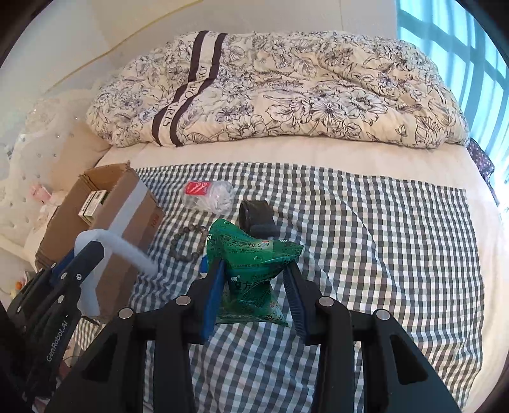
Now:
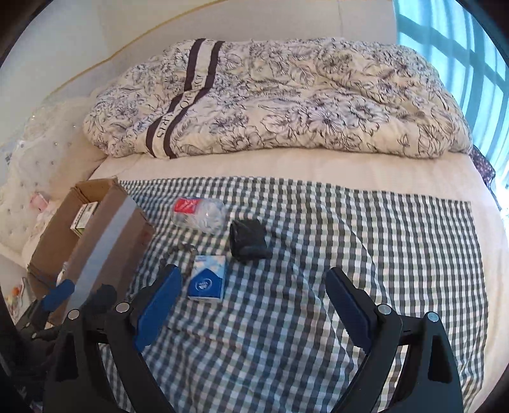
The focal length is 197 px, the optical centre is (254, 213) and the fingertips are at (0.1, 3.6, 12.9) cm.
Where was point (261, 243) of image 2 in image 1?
[269, 221]
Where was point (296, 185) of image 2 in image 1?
[300, 169]
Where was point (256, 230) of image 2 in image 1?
[264, 210]
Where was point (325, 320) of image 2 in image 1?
[330, 292]
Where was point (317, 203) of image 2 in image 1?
[320, 186]
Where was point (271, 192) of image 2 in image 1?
[277, 176]
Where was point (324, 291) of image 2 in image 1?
[329, 266]
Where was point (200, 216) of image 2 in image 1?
[211, 198]
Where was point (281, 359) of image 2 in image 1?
[290, 332]
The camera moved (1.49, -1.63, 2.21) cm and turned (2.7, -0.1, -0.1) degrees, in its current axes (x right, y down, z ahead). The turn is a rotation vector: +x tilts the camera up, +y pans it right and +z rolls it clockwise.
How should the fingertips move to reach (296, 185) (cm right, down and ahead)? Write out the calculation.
Same point in image 1: (300, 169)
Lens distortion: small
With the camera's turn undone = (300, 169) rotated by (-2.7, 0.1, 0.1) degrees = (300, 179)
Parallax in y = 179 - 185 = -6 px, too small to triangulate
Estimated depth ≈ 36.6 cm
Right of the camera ≈ 8.0 cm
Down from the camera ≈ -5.3 cm
Offset = (right, down, depth) - fingertips = (8.0, -5.3, 36.6) - (0.1, 3.6, 12.9) = (7.9, -8.9, 23.7) cm
Between the fingers? no
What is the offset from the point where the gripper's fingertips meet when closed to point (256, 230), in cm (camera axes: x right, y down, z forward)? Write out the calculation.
Same point in image 1: (264, 210)
Lens distortion: small
With the camera's turn undone = (264, 210) rotated by (-2.7, 0.1, 0.1) degrees = (264, 219)
Parallax in y = 219 - 230 = -11 px
Pixels from centre = 219 - 213 = 6 px
Depth = (focal length * move down - pixels from centre * move ahead) / parallax = (197 * (-1.63) - 6 * 2.21) / (-11) = (-321.11 - 13.26) / (-11) = -334.37 / (-11) = 30.4 cm
Right of the camera = (x - centre x) * depth / focal length = (256 - 254) * 30.4 / 197 = 0.3 cm
Down from the camera = (y - centre y) * depth / focal length = (230 - 213) * 30.4 / 197 = 2.6 cm
Offset = (right, down, depth) - fingertips = (0.3, 2.6, 30.4) - (0.1, 3.6, 12.9) = (0.2, -1.0, 17.5) cm
Between the fingers? no
